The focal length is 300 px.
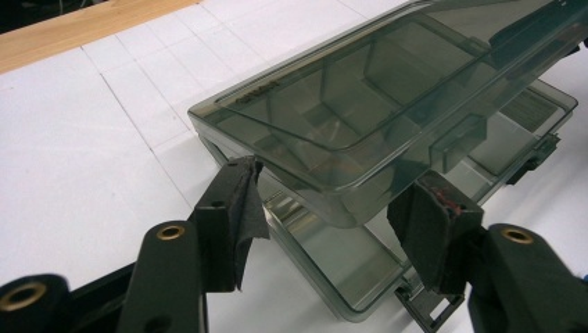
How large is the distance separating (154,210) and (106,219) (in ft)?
0.10

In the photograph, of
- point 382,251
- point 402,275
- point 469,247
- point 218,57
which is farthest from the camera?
point 218,57

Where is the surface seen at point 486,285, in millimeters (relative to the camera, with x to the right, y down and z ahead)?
(43, 26, 67)

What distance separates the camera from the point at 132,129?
0.22 metres

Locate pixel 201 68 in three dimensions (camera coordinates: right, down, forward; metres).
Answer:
(-0.081, -0.085, 0.261)

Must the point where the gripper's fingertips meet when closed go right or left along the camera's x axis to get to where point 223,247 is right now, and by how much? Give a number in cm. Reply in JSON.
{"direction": "left", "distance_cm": 2.7}

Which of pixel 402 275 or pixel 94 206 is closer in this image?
pixel 402 275

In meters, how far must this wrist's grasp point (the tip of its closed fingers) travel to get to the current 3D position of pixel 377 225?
0.08

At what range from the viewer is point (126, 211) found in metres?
0.19

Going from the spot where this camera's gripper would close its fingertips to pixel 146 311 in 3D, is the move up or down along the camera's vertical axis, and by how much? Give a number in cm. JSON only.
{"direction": "down", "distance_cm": 1.6}

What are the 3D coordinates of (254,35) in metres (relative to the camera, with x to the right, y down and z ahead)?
(-0.039, -0.126, 0.289)

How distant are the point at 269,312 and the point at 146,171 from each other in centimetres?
12.3

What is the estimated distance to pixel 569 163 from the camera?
209 mm

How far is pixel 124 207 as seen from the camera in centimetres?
18.8

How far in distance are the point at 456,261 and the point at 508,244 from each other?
0.01 metres

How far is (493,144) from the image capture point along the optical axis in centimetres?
19.0

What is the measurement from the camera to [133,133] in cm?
22.1

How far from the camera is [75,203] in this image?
0.622 feet

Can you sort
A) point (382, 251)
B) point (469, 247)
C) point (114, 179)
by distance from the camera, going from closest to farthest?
point (469, 247) → point (382, 251) → point (114, 179)

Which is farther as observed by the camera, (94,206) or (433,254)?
(94,206)

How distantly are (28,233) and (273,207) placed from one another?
0.483 ft

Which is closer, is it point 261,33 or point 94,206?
point 94,206

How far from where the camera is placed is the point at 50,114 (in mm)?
231

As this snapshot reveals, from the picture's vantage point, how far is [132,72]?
0.845 ft

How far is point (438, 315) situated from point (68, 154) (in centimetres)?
24.9

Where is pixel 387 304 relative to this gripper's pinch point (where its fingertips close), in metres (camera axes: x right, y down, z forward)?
(0.040, 0.065, 0.045)

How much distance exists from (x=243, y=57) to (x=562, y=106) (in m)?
0.23
